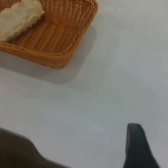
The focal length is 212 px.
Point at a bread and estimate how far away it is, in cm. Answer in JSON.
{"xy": [15, 19], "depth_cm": 48.6}
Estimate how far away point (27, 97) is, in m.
0.456
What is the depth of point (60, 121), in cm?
43.5
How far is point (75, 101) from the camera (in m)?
0.458
